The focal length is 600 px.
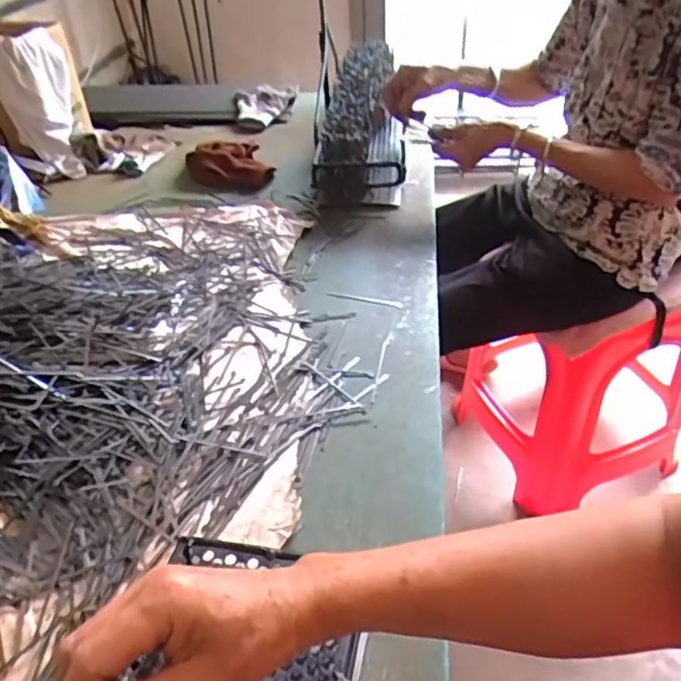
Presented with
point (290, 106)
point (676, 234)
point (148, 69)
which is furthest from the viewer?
point (148, 69)

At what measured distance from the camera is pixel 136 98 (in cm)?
162.6

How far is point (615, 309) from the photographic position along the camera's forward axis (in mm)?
983

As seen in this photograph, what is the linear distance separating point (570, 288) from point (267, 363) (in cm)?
52.2

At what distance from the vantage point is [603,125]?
2.854 ft

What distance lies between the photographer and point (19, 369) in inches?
26.53

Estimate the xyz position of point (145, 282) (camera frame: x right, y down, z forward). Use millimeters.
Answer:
(-282, -83, 865)

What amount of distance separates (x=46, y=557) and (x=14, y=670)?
0.098 m

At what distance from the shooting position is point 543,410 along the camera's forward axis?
3.789 ft

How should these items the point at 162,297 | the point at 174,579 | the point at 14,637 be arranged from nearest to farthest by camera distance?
the point at 174,579
the point at 14,637
the point at 162,297

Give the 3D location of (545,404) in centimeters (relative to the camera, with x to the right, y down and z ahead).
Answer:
(38.8, 12.1, 113.4)

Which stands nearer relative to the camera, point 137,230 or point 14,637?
point 14,637

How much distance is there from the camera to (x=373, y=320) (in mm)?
806

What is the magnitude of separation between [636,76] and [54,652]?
37.07 inches

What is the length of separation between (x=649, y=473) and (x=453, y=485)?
0.431 metres

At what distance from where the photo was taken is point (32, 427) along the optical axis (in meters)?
0.632

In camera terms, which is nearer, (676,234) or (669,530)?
(669,530)

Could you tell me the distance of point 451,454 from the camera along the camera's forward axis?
1375 millimetres

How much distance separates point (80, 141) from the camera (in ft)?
4.123

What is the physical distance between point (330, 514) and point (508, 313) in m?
0.567

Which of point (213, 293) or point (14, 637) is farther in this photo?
point (213, 293)

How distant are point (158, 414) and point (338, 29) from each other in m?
2.002

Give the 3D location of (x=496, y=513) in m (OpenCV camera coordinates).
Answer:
(0.338, 0.375, 1.301)
